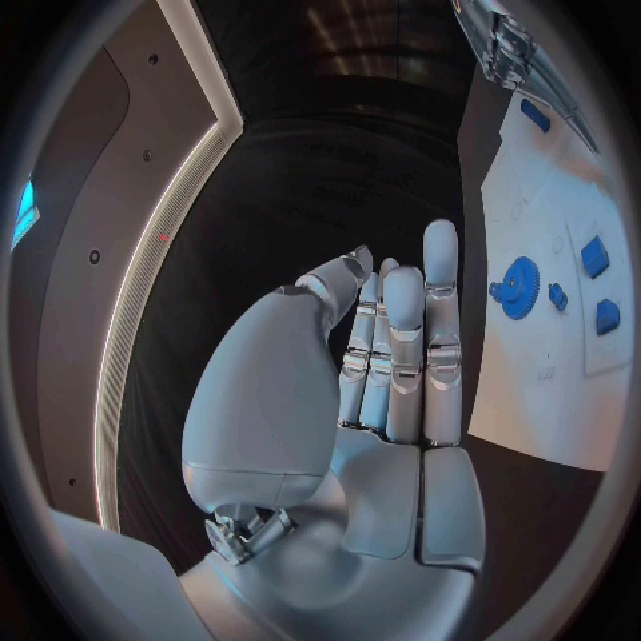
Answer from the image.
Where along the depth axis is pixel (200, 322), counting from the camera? It's about 30.3 inches away.
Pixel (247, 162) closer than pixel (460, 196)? No
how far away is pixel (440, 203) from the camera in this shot Somewhere near 26.7 inches.
